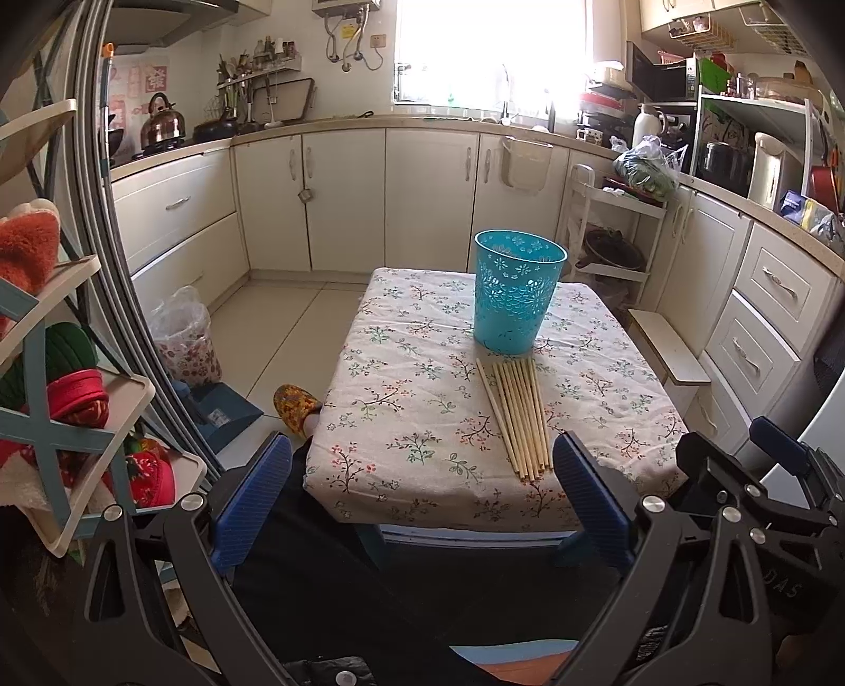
1. Which side of the turquoise openwork basket at (517,267) is the bagged bin at (180,322) on in the image, left or right?
left
2. Compared to the shelf rack at (582,177), does the bagged bin at (180,322) lie to the left or the right in this wrist-camera image?
left
3. If the bagged bin at (180,322) is the reference, is the turquoise openwork basket at (517,267) closer to the camera or farther away?
closer
4. Is the turquoise openwork basket at (517,267) positioned nearer to the camera than the shelf rack at (582,177), or farther away from it? Answer with closer or farther.
closer
5. As the frame is displayed, does the shelf rack at (582,177) sit down or up from the bagged bin at (180,322)?
up
